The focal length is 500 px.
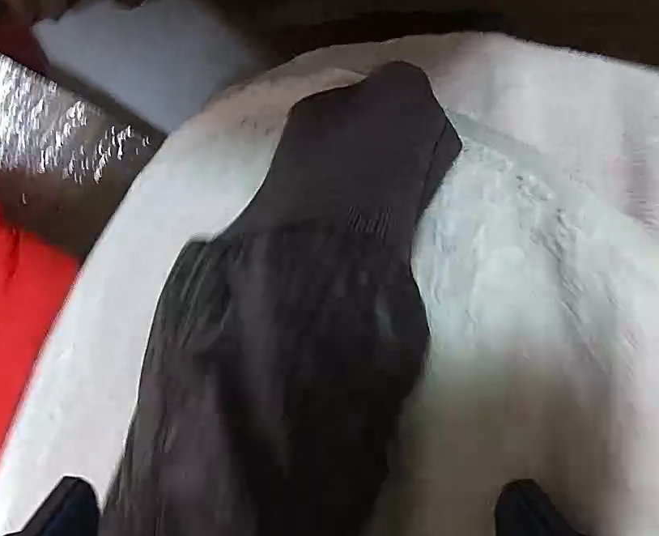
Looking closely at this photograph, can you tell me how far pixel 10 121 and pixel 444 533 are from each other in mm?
743

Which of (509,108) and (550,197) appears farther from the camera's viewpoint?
(509,108)

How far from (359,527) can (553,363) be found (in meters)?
0.07

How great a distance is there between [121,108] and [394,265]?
669 mm

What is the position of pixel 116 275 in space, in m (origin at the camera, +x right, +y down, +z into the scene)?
(-0.172, 0.003, 0.379)

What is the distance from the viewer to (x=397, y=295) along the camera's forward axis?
0.500 feet

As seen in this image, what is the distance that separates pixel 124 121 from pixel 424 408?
700 mm

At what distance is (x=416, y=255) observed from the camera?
172 mm

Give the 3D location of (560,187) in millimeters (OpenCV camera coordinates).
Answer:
(73, -27, 146)

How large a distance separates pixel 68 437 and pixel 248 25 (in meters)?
0.63

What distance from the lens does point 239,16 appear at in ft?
2.24

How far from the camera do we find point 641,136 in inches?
5.27

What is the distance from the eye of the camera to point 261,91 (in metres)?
0.32

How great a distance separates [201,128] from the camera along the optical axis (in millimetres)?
374

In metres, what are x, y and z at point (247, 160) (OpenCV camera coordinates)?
(-0.047, -0.064, 0.287)

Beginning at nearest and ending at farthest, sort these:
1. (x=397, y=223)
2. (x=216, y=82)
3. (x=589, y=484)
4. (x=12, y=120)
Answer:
(x=589, y=484) < (x=397, y=223) < (x=12, y=120) < (x=216, y=82)

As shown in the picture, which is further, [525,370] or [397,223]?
[397,223]

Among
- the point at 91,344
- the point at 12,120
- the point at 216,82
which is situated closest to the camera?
the point at 91,344

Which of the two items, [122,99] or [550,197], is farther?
[122,99]

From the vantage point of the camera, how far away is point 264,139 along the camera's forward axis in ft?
0.93

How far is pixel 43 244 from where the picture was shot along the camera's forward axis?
562 mm

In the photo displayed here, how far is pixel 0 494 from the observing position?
16.64 inches

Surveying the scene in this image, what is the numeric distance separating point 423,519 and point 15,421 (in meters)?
0.52
